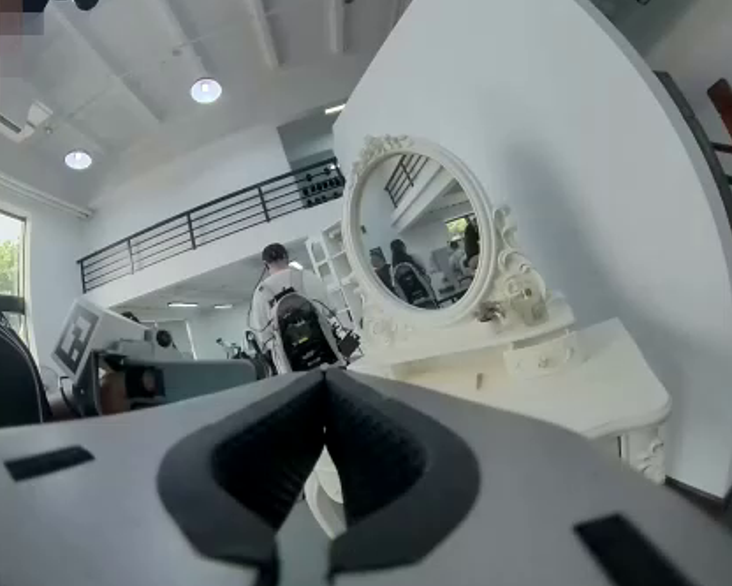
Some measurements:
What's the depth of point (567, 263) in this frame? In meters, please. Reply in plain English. The depth of point (567, 263) is 0.81 metres.
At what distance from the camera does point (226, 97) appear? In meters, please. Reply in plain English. Seen from the camera, point (226, 97) lies at a depth of 3.78 metres.
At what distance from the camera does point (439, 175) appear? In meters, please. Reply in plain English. In this image, the depth of point (439, 175) is roughly 0.83 metres.
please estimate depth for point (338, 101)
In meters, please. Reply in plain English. The distance from the camera to point (338, 101) is 4.14 metres.
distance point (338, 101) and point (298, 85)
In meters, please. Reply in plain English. Point (338, 101) and point (298, 85) sit about 0.89 metres from each other.
